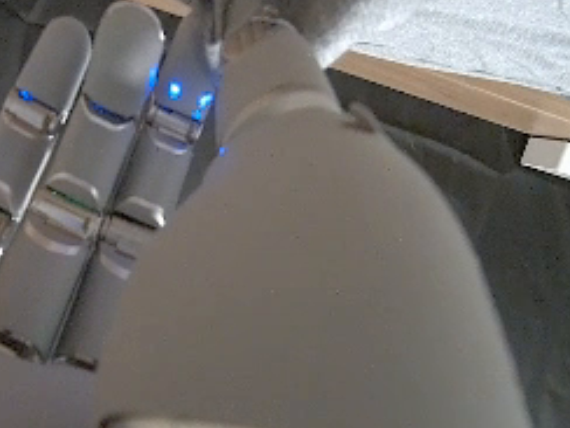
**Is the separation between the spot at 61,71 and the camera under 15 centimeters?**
yes

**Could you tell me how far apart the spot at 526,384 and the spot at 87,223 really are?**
Estimated: 117.8 centimeters.

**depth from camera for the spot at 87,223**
About 10.8 centimeters.

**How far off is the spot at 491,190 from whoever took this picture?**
Close to 101.5 centimeters.

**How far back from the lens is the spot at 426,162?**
About 94.2 centimeters.

